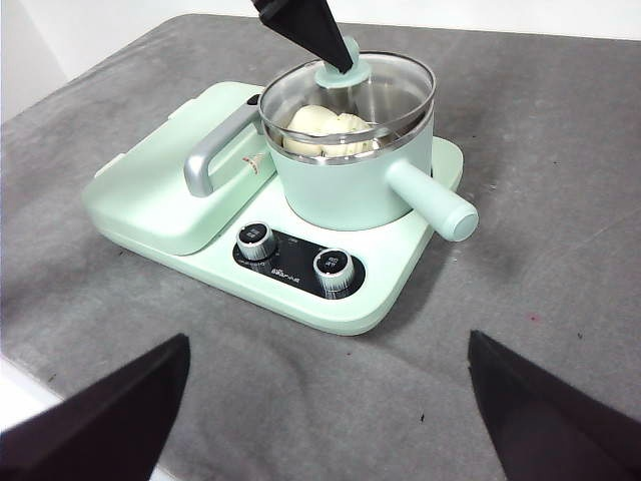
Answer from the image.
**Question:** Is the steamer at <346, 191> on the gripper's line, within 5 centimetres?
**Answer:** Yes

